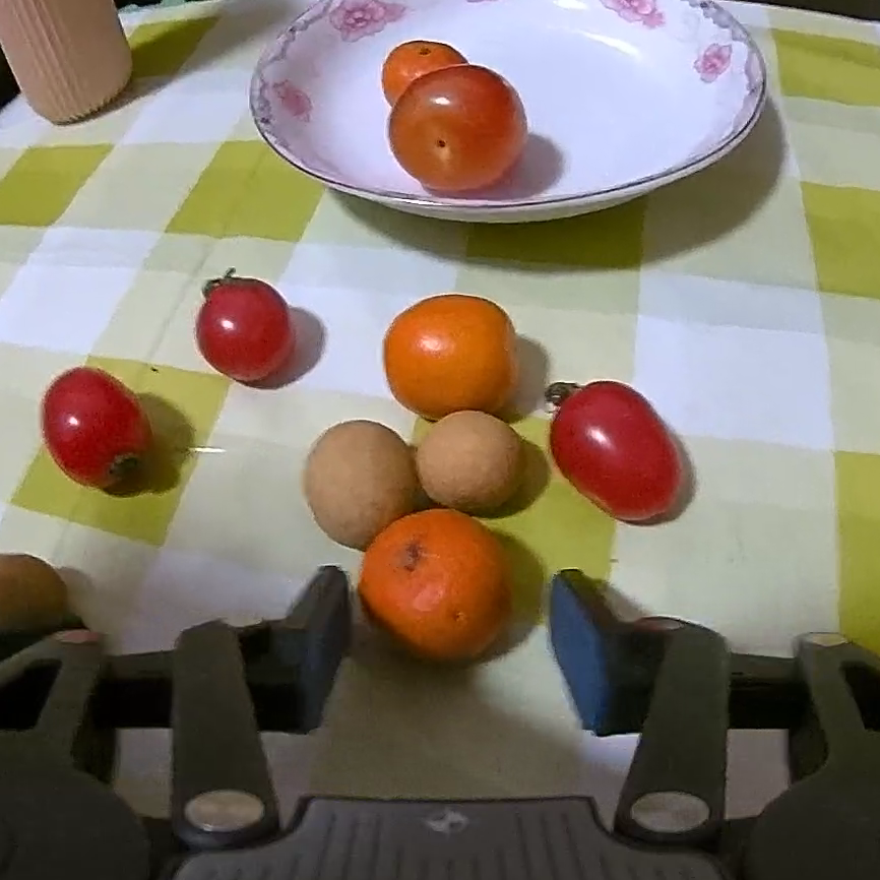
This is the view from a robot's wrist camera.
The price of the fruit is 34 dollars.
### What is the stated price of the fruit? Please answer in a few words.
34 dollars

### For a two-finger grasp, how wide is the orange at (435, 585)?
Approximately 3.3 cm

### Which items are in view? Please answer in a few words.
Tomatoes, oranges, brown round fruits, dish, cloth, gripper

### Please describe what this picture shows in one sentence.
A gripper is positioned above a cloth-covered surface on which small red, orange and brown round fruits lie near a white dish holding two more.

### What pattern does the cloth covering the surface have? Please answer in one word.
Checkered

